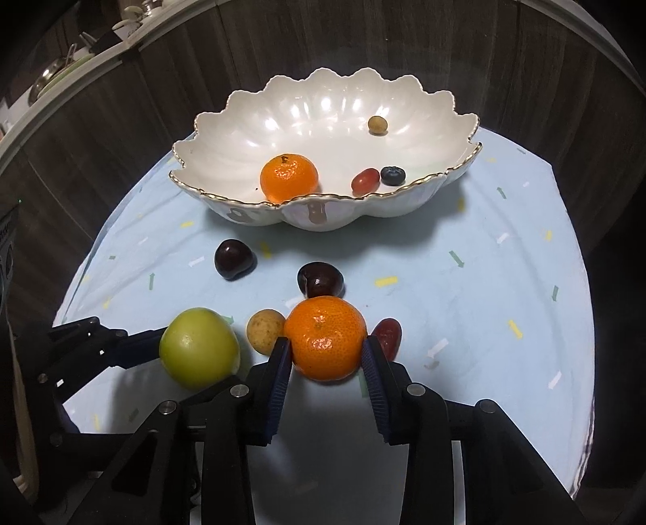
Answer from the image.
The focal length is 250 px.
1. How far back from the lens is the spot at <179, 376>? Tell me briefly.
The distance between the lens and the spot at <179, 376> is 10.9cm.
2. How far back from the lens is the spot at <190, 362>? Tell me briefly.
The distance between the lens and the spot at <190, 362> is 10.8cm.
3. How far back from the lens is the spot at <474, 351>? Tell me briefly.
The distance between the lens and the spot at <474, 351> is 13.0cm.
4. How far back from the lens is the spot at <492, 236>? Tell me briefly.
The distance between the lens and the spot at <492, 236> is 17.0cm.
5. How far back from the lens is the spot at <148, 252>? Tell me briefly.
The distance between the lens and the spot at <148, 252> is 20.4cm.
